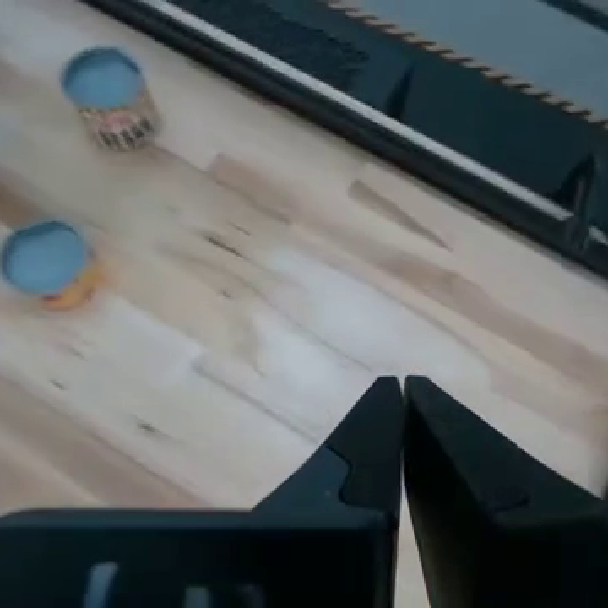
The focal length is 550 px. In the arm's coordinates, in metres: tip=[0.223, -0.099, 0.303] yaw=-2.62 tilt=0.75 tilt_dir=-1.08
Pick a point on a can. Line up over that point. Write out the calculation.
Can: at (105, 90)
Spot straight below the gripper: (351, 497)
Error right in the image ≈ -0.206 m
Error up in the image ≈ 0.311 m
Image right, in the arm's axes = (cos(yaw), sin(yaw)) = (cos(-2.62), sin(-2.62)) = (-0.867, -0.498)
Image up, in the arm's axes = (-sin(yaw), cos(yaw)) = (0.498, -0.867)
Move = error right × image right + error up × image up = -0.206 × (-0.867, -0.498) + 0.311 × (0.498, -0.867) = (0.333, -0.167) m
Goal = tip + move = (0.223, -0.099) + (0.333, -0.167) = (0.556, -0.266) m
Length of the move = √(0.333² + (-0.167)²) = 0.373 m
Lined up before the move (within 0.02 m)? 0.373 ≥ 0.02, so no
